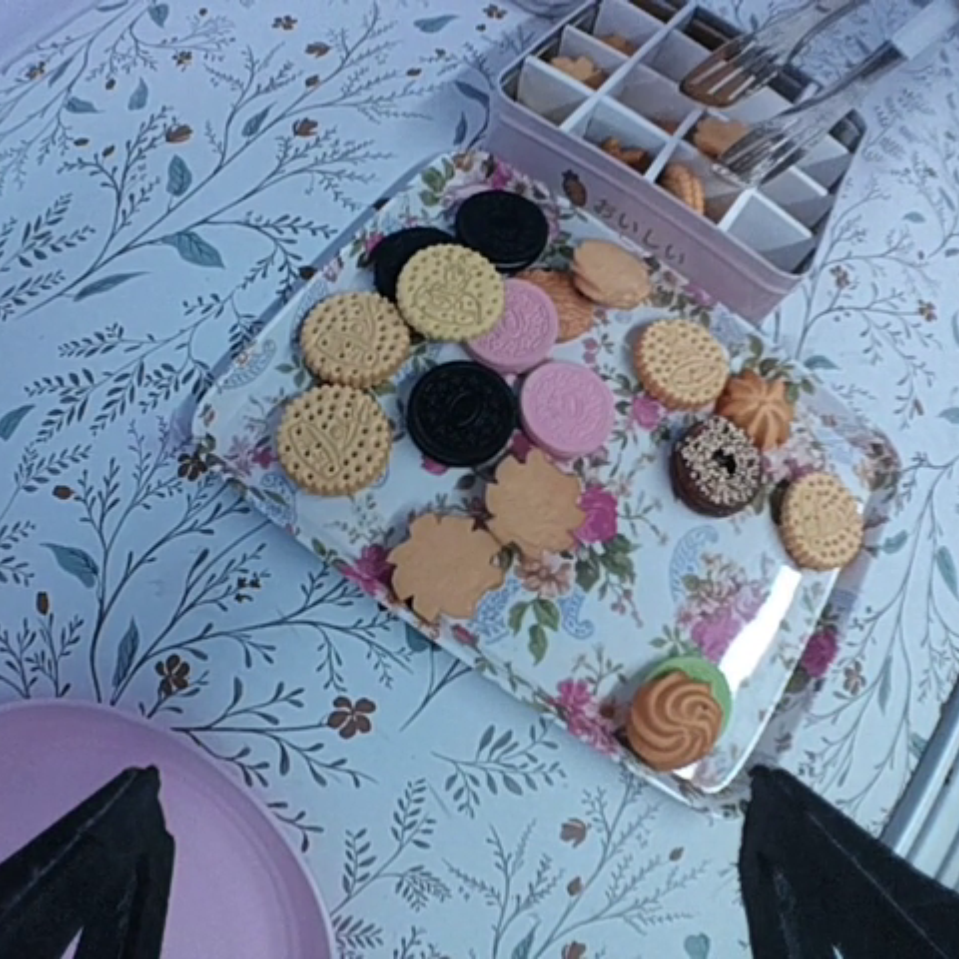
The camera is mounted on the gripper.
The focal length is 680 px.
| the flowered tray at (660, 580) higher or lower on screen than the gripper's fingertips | Higher. |
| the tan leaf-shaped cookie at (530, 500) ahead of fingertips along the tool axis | 7 inches. |
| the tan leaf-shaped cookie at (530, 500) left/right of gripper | Right. |
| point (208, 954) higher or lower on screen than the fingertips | Lower. |
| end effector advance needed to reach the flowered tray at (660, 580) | 7 inches. |
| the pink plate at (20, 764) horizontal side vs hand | Left. |
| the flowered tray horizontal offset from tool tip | Right: 4 inches. |
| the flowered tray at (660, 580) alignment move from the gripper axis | Right: 4 inches and down: 3 inches. |
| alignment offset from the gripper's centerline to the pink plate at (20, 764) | Left: 7 inches and down: 5 inches. |
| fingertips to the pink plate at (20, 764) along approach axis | 3 inches. |
